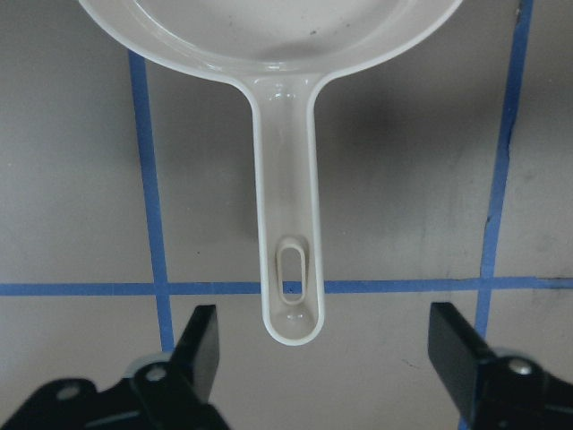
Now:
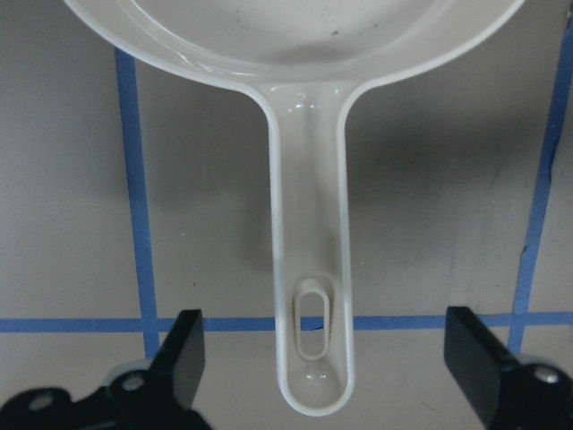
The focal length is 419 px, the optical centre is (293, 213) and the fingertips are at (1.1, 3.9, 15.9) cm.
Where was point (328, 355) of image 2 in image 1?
[305, 301]
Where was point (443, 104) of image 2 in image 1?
[409, 91]
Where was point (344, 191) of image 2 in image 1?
[313, 162]
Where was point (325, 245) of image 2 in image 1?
[301, 210]
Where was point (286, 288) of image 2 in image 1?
[268, 243]
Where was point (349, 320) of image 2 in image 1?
[320, 268]
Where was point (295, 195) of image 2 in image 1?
[273, 167]
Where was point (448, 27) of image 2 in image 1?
[406, 25]
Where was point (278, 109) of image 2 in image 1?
[260, 98]
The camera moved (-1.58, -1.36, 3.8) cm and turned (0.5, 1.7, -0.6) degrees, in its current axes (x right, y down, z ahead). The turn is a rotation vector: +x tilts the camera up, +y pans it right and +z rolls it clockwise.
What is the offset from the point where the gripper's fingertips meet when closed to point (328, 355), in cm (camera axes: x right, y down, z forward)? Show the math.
Match in image 1: (305, 301)
Lens distortion: small
Corrected for the turn = (305, 301) rotated by (-0.5, -1.7, 0.6) degrees = (292, 305)
Disparity in y = 305 - 355 = -50 px
Pixels from centre = 305 - 213 = 92 px
Depth = (focal length * move down - pixels from centre * move ahead) / disparity = (419 * (-1.36) - 92 * 3.8) / (-50) = (-569.84 - 349.6) / (-50) = -919.44 / (-50) = 18.4 cm
Right of the camera = (x - centre x) * depth / focal length = (328 - 293) * 18.4 / 419 = 1.5 cm
Down from the camera = (y - centre y) * depth / focal length = (355 - 213) * 18.4 / 419 = 6.2 cm
Offset = (right, down, depth) - fingertips = (1.5, 6.2, 18.4) - (1.1, 3.9, 15.9) = (0.4, 2.3, 2.5) cm
Between the fingers? no
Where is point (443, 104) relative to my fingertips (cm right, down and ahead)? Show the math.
Match in image 1: (409, 91)
Lens distortion: small
Corrected for the turn = (409, 91) rotated by (-0.5, -1.7, 0.6) degrees = (397, 97)
Disparity in x = 397 - 443 = -46 px
Pixels from centre = 397 - 293 = 104 px
Depth = (focal length * move right - pixels from centre * move ahead) / disparity = (419 * (-1.58) - 104 * 3.8) / (-46) = (-662.02 - 395.2) / (-46) = -1057.22 / (-46) = 23.0 cm
Right of the camera = (x - centre x) * depth / focal length = (443 - 293) * 23.0 / 419 = 8.2 cm
Down from the camera = (y - centre y) * depth / focal length = (104 - 213) * 23.0 / 419 = -6.0 cm
Offset = (right, down, depth) - fingertips = (8.2, -6.0, 23.0) - (1.1, 3.9, 15.9) = (7.1, -9.9, 7.1) cm
Between the fingers? no
